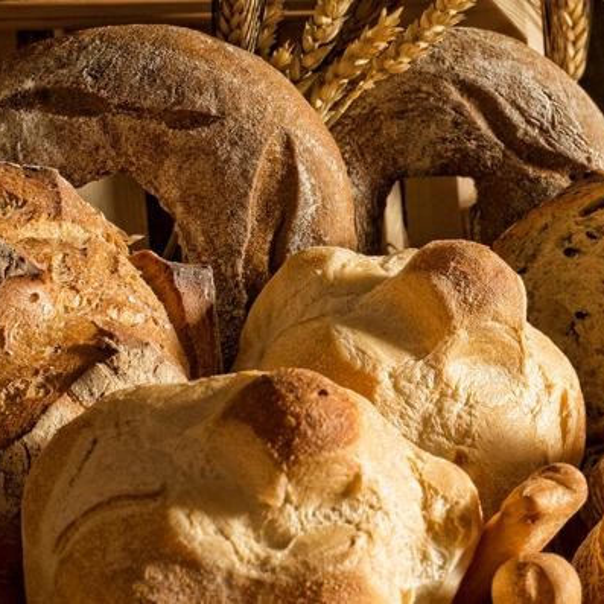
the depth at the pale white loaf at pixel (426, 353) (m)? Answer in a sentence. It's roughly 1.23 m from the lens.
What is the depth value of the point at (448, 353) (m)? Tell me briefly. Roughly 1.23 m from the viewpoint.
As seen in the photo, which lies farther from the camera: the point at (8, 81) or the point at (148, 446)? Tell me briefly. The point at (8, 81), by depth.
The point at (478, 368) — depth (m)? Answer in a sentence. It's roughly 1.25 m from the lens.
